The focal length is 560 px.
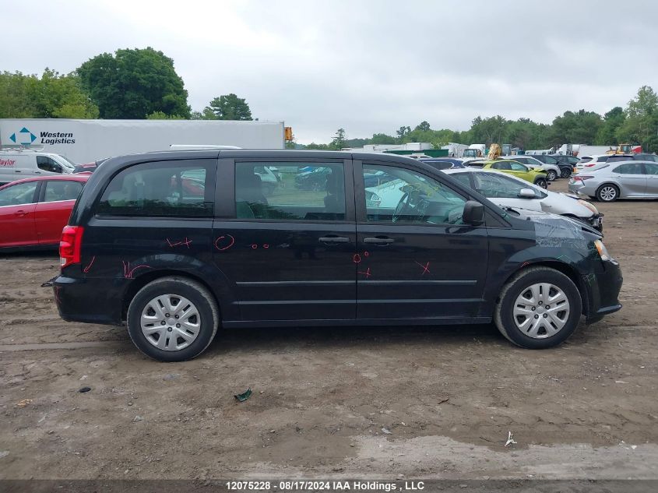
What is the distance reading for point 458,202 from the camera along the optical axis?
5059mm

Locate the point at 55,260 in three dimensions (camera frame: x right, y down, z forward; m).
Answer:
(-4.73, 0.24, 9.67)

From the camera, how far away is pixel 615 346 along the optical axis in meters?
5.18

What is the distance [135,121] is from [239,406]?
80.6 ft

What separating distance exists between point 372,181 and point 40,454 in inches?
129

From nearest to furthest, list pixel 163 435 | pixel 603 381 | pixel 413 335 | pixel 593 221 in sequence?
pixel 163 435, pixel 603 381, pixel 413 335, pixel 593 221

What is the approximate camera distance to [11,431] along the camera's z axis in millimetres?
3764

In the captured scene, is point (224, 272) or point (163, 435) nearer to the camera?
point (163, 435)

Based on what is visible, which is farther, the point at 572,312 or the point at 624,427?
the point at 572,312

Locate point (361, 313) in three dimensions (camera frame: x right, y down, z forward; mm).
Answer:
(291, 597, 4984)

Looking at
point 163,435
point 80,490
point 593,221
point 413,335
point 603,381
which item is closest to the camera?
point 80,490

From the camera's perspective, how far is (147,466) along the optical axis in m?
3.31

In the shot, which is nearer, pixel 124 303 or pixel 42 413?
pixel 42 413

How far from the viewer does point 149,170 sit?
195 inches

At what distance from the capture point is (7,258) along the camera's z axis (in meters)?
9.85

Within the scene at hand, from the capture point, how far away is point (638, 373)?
457 centimetres

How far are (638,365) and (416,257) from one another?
6.79 feet

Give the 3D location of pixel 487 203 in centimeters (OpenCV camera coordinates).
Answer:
(143, -39, 507)

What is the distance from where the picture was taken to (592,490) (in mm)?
3066

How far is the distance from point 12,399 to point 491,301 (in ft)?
13.2

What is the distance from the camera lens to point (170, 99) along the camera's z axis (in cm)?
6906

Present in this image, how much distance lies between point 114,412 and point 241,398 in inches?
35.5

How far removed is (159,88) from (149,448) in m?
71.9
